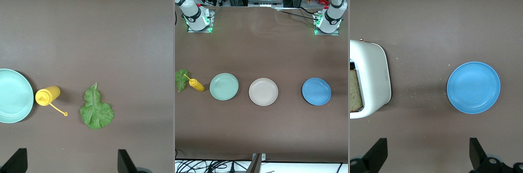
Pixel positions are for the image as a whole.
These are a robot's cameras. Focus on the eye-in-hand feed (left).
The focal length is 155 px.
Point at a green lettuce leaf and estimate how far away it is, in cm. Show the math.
Location: (96, 110)
Endpoints: (84, 93), (104, 126)
Size in the image = √((104 - 84)² + (126 - 93)²) = 39 px
Actual size ≈ 14.4 cm
Depth = focal length × actual size / size in the image = 155 × 14.4 / 39 = 57.2 cm
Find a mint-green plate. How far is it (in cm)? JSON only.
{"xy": [6, 96], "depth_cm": 56.8}
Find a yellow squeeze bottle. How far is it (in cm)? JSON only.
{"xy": [48, 96], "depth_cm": 41.9}
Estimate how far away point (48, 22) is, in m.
0.526
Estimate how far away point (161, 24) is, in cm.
51.7
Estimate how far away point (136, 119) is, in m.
0.574
